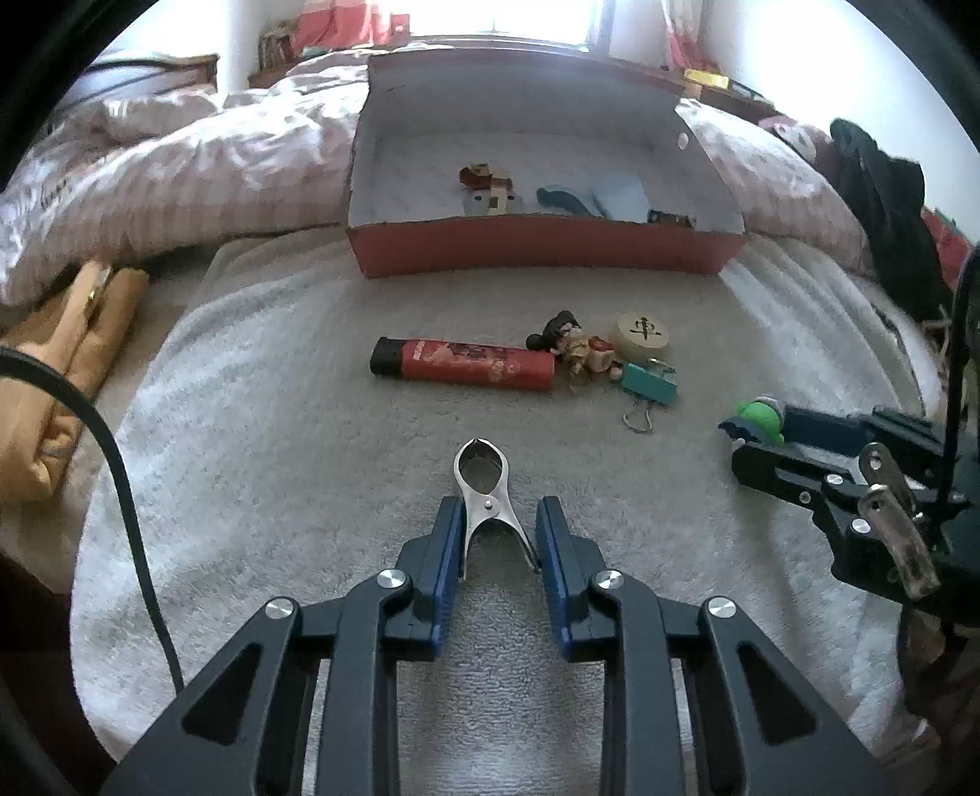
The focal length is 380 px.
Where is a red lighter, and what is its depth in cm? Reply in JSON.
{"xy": [466, 365], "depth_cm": 16.0}
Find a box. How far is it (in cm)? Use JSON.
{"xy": [546, 255], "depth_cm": 22.2}
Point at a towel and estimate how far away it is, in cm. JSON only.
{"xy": [276, 429], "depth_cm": 14.7}
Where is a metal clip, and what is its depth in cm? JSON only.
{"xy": [484, 484], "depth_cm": 13.7}
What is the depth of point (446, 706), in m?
0.09
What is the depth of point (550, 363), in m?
0.16
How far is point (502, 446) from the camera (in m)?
0.15
